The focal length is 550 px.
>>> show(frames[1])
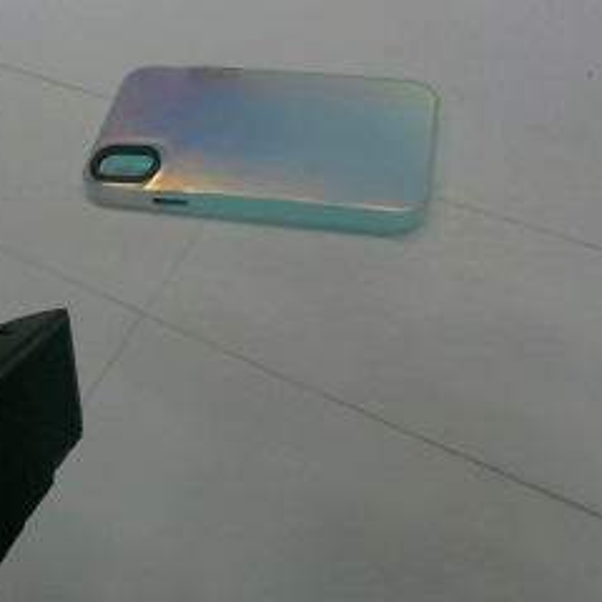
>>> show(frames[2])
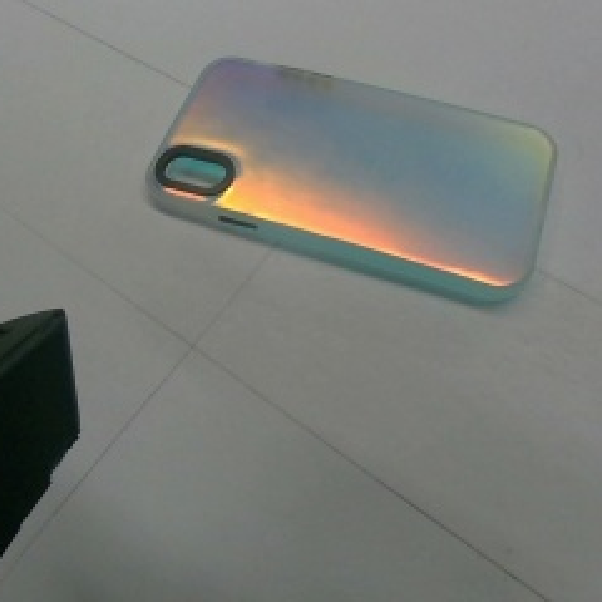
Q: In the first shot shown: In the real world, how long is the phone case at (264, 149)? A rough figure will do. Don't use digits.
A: fifteen centimetres
